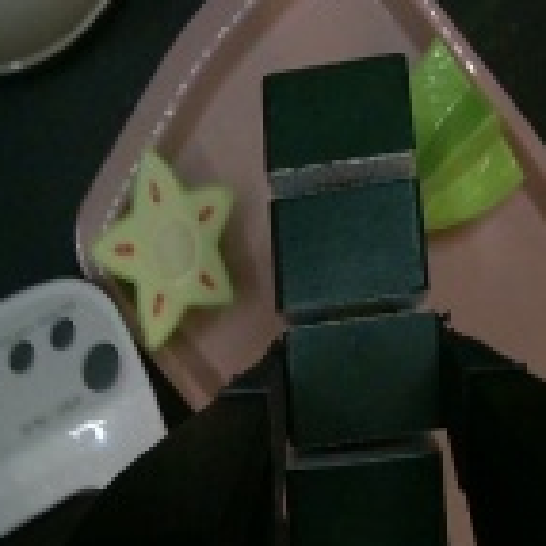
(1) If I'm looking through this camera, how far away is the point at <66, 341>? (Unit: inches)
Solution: Estimated at 8.3 inches.
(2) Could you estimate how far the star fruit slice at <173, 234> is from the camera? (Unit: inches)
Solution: 8.1 inches from the camera.
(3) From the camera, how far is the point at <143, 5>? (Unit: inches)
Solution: Its depth is about 9.1 inches.
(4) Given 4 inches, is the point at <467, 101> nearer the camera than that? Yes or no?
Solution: No.
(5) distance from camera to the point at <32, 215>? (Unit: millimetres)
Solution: I'd say 233 millimetres.
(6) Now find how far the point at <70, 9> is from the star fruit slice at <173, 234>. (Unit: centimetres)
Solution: It comes to 7.0 centimetres.
